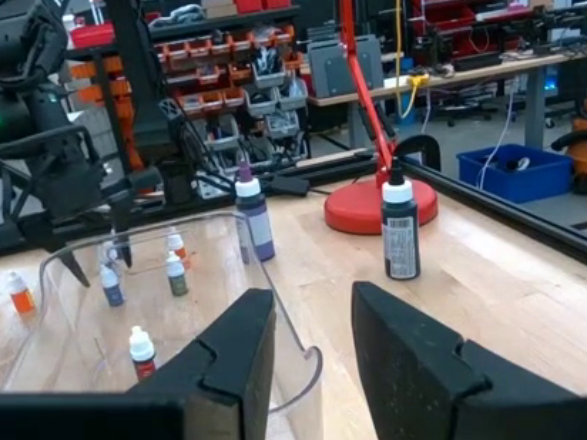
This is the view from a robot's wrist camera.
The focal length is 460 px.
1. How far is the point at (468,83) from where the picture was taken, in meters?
about 2.56m
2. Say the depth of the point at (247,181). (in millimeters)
about 530mm
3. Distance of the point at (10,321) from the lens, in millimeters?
about 502mm
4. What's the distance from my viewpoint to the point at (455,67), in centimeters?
about 273cm
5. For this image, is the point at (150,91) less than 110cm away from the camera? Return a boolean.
true
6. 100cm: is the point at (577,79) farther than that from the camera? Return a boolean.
true
